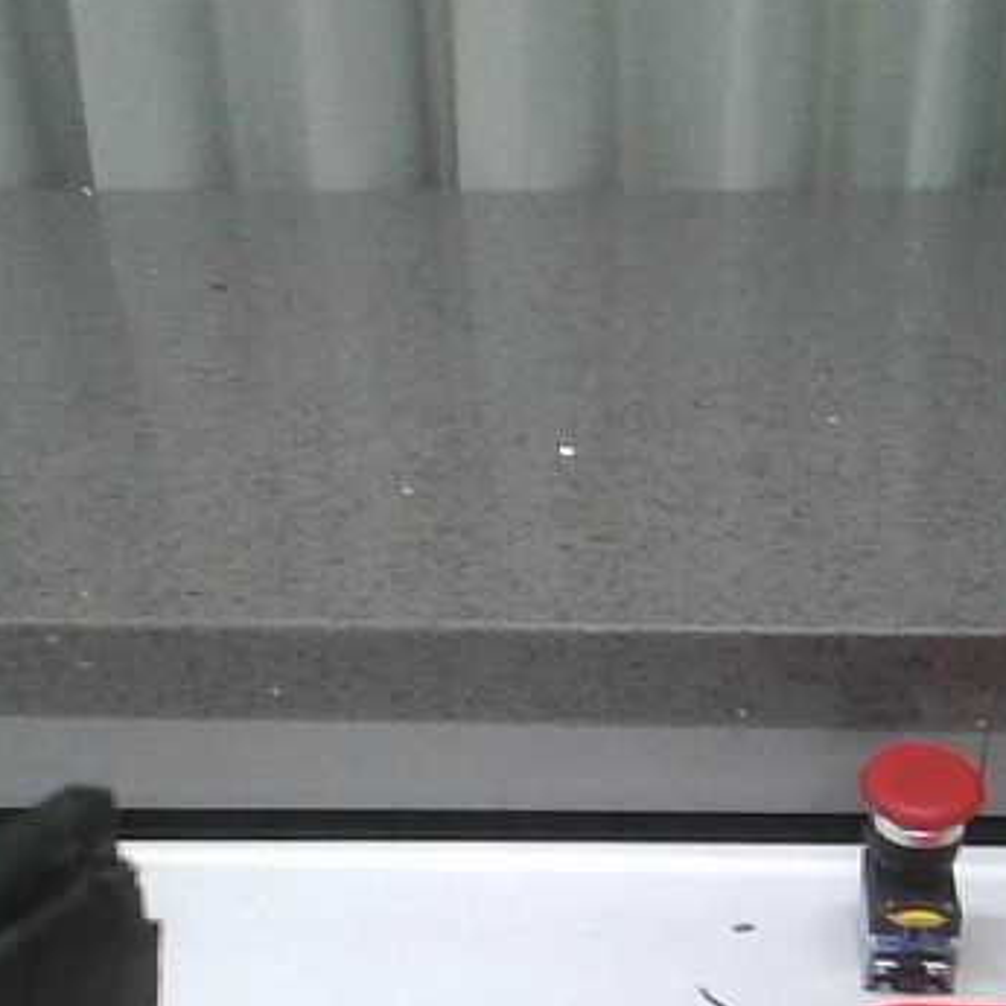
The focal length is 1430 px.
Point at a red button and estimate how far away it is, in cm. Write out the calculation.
Pixel: (925, 785)
Edges: (861, 787), (984, 787)
Apparent size = 984 - 861 = 123 px
True size ≈ 3.8 cm
Distance from the camera = focal length · true size / apparent size = 1430 · 3.8 / 123 = 44.2 cm
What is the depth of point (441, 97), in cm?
107.5
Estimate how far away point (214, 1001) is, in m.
0.478
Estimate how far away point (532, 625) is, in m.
0.503
